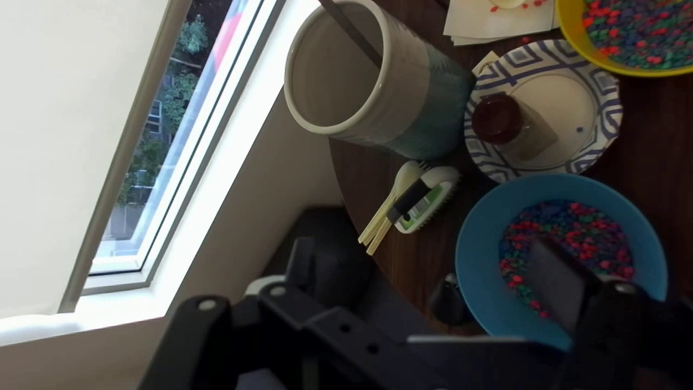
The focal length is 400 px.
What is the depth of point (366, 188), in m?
0.580
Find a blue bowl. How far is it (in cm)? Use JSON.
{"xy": [482, 254], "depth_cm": 42.9}
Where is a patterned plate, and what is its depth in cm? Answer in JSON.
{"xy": [609, 110], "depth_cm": 36.2}
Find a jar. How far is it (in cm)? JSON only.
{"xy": [497, 119], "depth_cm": 35.0}
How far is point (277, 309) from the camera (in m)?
0.106
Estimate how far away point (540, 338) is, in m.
0.383
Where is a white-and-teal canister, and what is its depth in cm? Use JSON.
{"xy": [400, 91], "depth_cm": 35.5}
